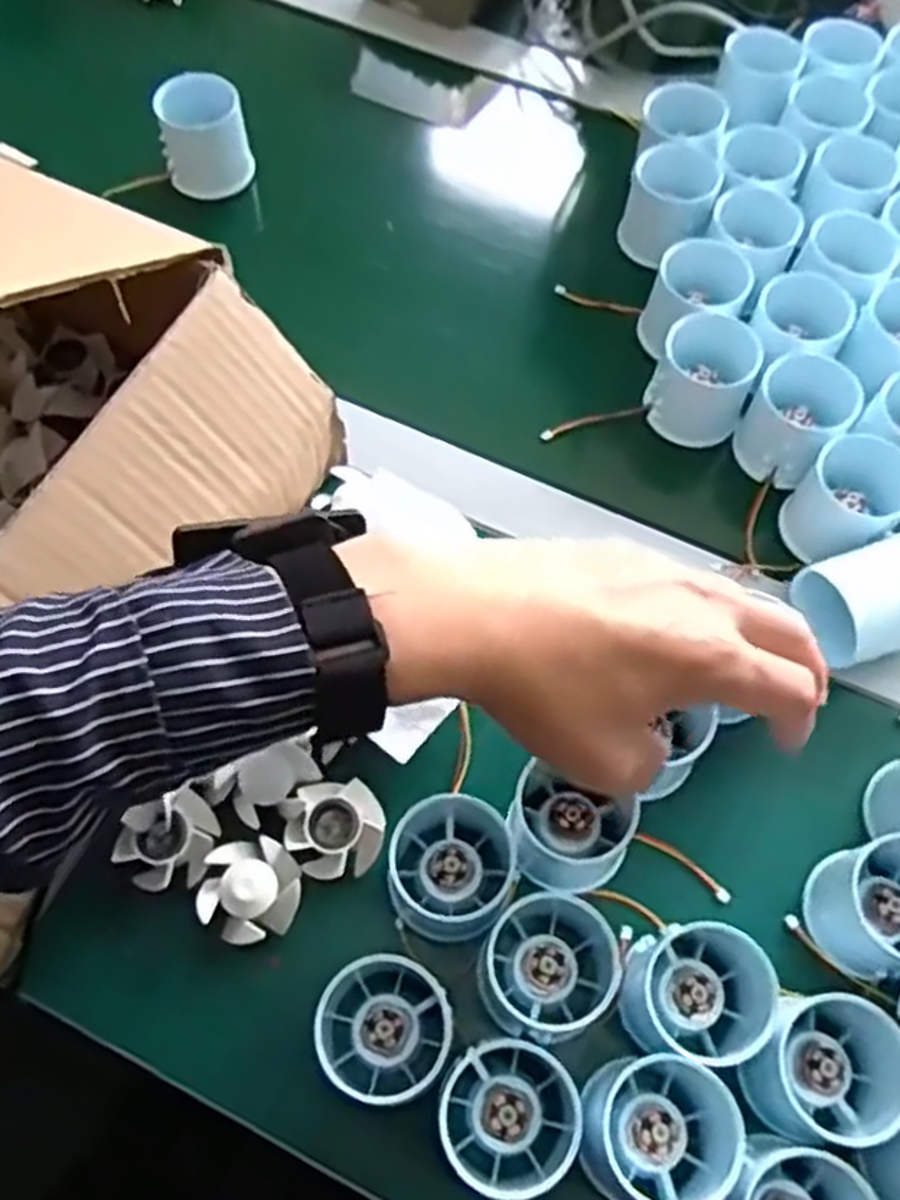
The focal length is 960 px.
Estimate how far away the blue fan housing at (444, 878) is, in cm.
41.6
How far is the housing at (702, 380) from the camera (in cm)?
53.2
